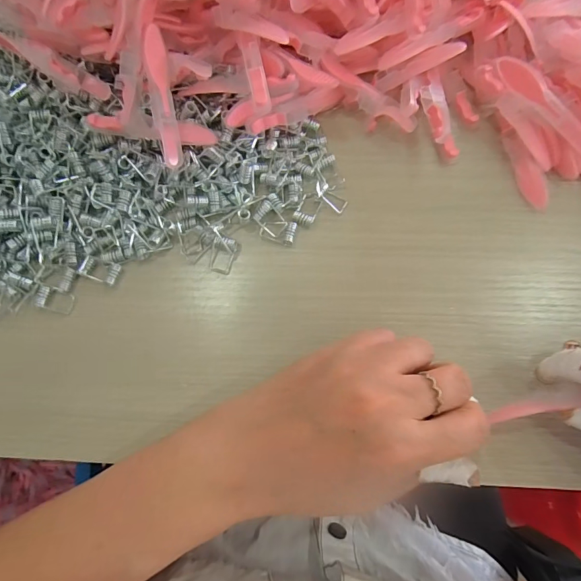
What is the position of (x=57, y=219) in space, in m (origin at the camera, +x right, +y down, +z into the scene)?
(-0.146, -0.044, 0.243)

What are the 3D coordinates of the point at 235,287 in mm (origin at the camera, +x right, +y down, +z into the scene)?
(-35, -2, 246)

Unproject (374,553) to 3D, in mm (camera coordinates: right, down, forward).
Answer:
(63, 198, 291)

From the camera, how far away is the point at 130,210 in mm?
247

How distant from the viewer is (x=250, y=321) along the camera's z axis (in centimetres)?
24.1

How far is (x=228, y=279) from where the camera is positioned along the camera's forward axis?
0.811 feet

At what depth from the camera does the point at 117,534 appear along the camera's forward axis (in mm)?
178

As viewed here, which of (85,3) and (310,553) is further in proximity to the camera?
(310,553)

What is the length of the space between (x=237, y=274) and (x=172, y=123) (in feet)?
0.322

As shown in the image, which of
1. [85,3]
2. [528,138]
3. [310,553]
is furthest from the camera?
[310,553]

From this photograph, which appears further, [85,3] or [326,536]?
[326,536]

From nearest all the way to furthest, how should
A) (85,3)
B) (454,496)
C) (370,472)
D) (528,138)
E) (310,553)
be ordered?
(370,472) < (85,3) < (528,138) < (310,553) < (454,496)

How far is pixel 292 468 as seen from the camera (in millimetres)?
173

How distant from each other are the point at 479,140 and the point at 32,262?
1.004 ft

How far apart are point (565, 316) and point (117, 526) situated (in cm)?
26.9

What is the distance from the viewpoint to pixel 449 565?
306mm

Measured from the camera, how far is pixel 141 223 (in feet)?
0.816

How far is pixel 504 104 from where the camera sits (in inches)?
9.89

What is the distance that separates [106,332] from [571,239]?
30.0 cm

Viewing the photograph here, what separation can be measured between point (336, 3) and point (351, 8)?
1.1 centimetres

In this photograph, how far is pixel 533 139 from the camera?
251 mm

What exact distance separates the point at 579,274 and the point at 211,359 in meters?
0.235

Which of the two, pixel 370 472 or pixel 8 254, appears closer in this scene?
pixel 370 472
